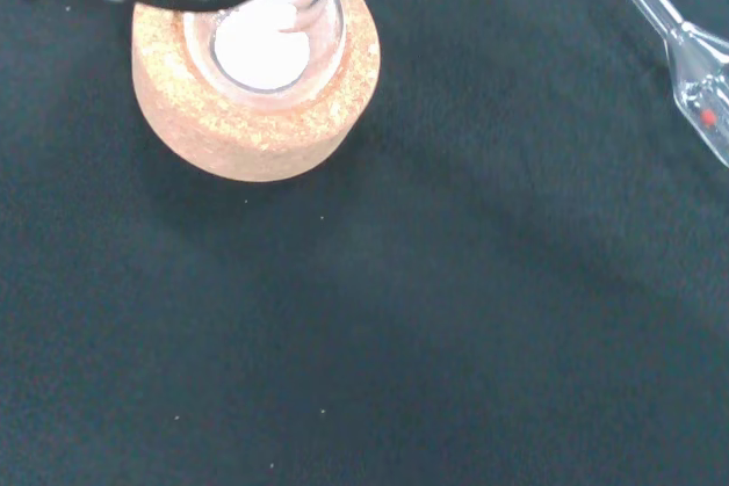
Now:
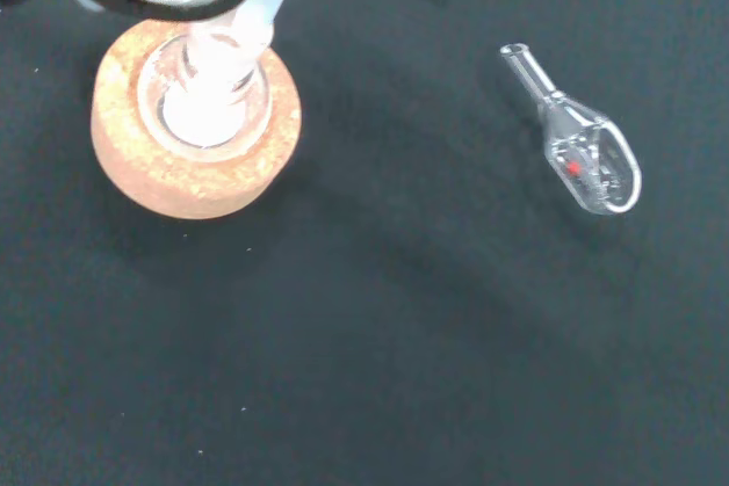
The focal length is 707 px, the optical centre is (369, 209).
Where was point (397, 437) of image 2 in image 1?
[510, 446]
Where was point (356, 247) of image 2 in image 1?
[450, 214]
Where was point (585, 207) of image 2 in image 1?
[725, 163]
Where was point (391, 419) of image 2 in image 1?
[502, 423]
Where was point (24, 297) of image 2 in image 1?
[57, 276]
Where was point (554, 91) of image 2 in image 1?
[682, 22]
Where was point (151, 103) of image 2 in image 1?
[201, 39]
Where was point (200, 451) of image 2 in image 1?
[271, 465]
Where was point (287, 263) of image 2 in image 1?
[368, 234]
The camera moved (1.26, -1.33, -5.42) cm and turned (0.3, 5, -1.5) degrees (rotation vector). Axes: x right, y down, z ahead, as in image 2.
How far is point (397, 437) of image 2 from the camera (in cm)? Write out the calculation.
In image 1: (510, 446)
Lens distortion: small
Without the rotation = (510, 446) rotated by (-0.3, -5, 1.5) degrees = (441, 450)
Shift in x = 441 − 397 = 44 px
Pixels from centre = 441 − 369 = 72 px
Depth = (focal length × move right − pixels from centre × move ahead) ÷ shift = (707 × 1.26 − 72 × (-5.42)) ÷ 44 = (890.82 − (-390.24)) ÷ 44 = 1281.06 ÷ 44 = 29.1 cm
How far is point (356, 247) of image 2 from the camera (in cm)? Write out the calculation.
In image 1: (450, 214)
Lens distortion: small
Without the rotation = (450, 214) rotated by (-0.3, -5, 1.5) degrees = (388, 219)
Shift in x = 388 − 356 = 32 px
Pixels from centre = 388 − 369 = 19 px
Depth = (focal length × move right − pixels from centre × move ahead) ÷ shift = (707 × 1.26 − 19 × (-5.42)) ÷ 32 = (890.82 − (-102.98)) ÷ 32 = 993.8 ÷ 32 = 31.1 cm
